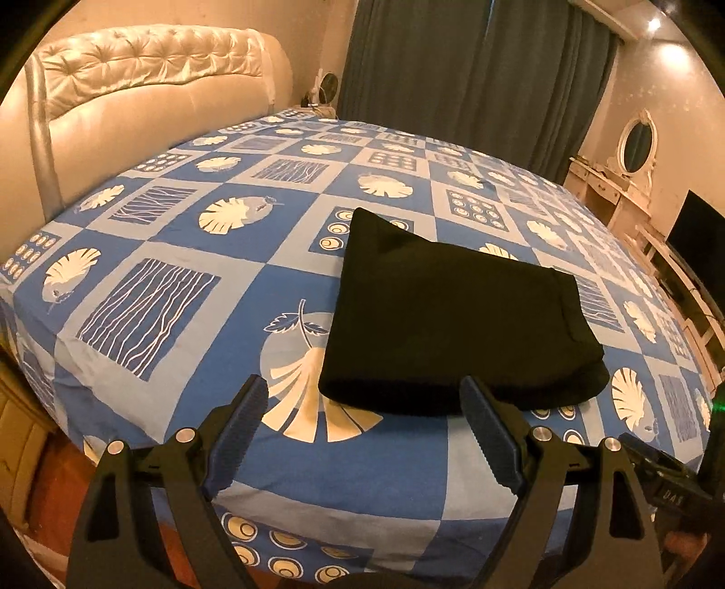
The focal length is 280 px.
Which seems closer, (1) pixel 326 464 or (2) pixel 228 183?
(1) pixel 326 464

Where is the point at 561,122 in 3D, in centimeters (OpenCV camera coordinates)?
(214.6, -197.3, 196.1)

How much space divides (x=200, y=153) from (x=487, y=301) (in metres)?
0.876

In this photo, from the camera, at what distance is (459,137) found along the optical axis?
2.415 meters

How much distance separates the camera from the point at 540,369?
8.31 inches

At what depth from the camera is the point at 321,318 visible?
11.05 inches

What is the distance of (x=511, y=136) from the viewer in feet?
7.439

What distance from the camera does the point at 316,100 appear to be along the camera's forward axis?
6.600ft

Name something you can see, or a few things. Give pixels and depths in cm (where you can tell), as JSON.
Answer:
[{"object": "oval mirror", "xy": [635, 141]}, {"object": "blue patterned bed sheet", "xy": [190, 254], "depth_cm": 32.5}, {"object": "tufted cream headboard", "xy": [150, 86]}, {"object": "dark screen", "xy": [698, 231]}]

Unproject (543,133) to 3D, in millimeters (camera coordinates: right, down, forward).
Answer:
(1945, -1836, 2129)

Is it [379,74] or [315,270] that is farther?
[379,74]

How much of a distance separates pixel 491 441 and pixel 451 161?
110.0cm

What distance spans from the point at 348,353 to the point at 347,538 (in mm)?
146

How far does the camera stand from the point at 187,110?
0.682 meters

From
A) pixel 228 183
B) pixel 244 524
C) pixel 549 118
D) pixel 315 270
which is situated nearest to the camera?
pixel 244 524

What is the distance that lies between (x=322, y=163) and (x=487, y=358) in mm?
650

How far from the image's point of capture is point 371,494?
0.165 m

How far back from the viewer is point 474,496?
0.549 ft
